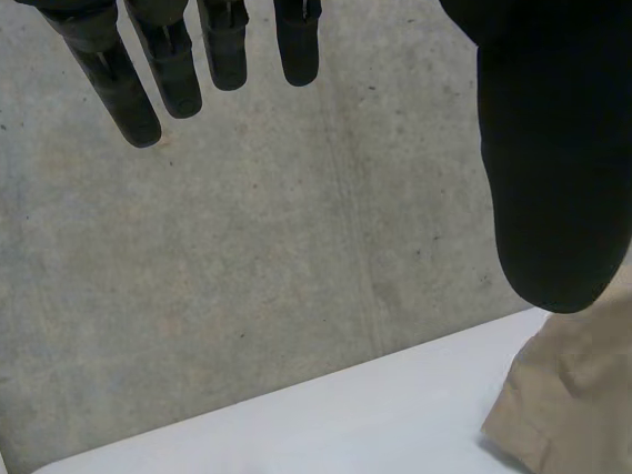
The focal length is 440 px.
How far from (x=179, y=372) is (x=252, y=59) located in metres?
0.479

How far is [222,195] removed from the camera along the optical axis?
64.3cm

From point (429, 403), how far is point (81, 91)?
63.2cm

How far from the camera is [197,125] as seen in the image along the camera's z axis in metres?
0.626

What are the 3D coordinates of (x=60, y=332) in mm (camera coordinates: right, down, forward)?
(-362, 136, 608)

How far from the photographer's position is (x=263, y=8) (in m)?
0.634

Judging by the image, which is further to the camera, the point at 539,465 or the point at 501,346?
the point at 501,346

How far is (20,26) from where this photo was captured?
56.5cm

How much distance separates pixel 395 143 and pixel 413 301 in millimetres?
261

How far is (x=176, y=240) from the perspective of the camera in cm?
63.3

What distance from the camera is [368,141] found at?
68.7 centimetres

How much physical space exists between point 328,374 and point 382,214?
27.1 cm

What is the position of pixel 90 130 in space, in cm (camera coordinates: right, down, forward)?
(-31.2, -14.8, 59.4)

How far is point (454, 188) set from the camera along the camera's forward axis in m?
0.728

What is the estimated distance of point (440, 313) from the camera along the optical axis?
74.3 centimetres

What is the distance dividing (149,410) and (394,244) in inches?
17.94

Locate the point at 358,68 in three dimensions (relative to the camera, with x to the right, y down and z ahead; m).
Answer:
(0.065, -0.262, 0.672)

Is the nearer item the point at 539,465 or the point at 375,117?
the point at 539,465

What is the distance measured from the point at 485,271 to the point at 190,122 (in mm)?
541

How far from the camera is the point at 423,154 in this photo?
2.329 feet
